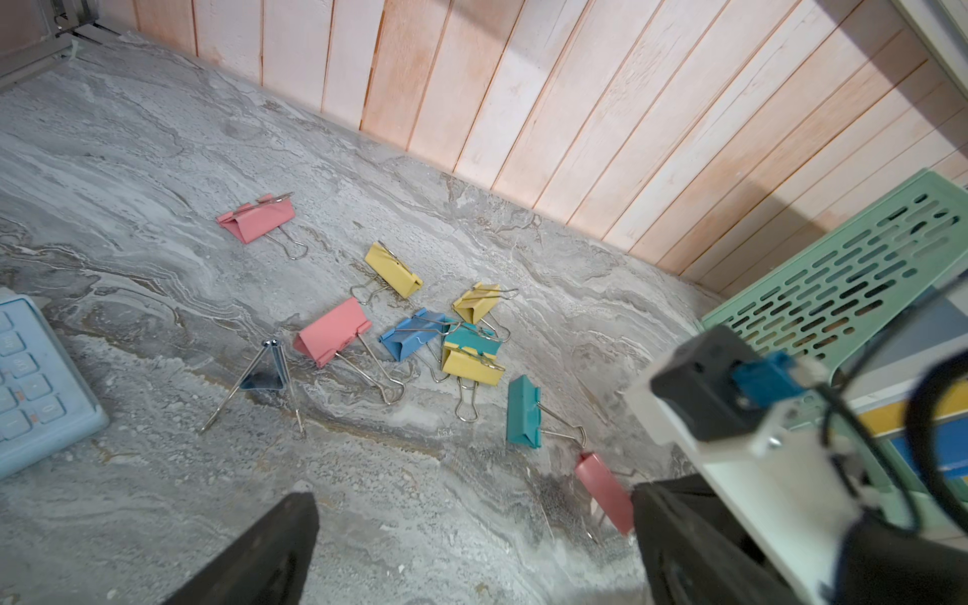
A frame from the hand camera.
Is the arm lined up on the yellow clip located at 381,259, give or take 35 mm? No.
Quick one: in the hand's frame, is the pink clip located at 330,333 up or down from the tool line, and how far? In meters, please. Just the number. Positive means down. 0.032
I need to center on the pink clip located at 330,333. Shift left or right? left
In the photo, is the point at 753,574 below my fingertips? Yes.
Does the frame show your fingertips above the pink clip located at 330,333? No.
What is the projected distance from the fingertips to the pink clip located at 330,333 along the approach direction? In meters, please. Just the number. 0.142
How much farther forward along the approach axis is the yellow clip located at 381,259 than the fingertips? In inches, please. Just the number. 8.8
